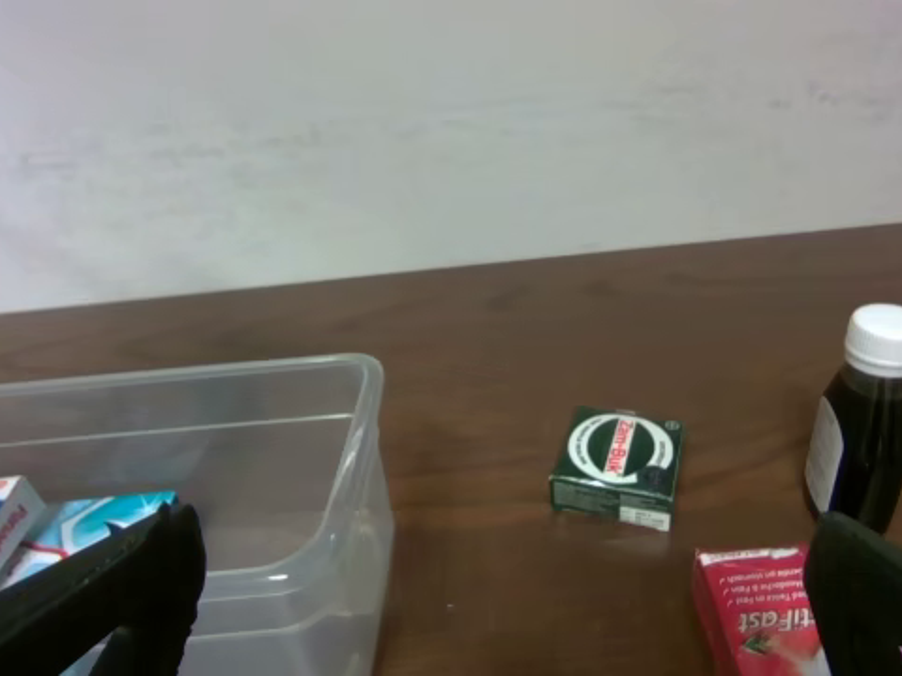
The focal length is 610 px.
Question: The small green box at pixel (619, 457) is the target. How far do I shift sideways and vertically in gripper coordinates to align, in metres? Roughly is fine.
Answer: Right 0.06 m / down 0.12 m.

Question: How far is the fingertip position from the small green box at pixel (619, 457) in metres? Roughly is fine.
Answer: Roughly 0.24 m.

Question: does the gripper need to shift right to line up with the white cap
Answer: Yes.

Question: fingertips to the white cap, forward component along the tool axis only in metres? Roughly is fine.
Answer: Roughly 0.15 m.

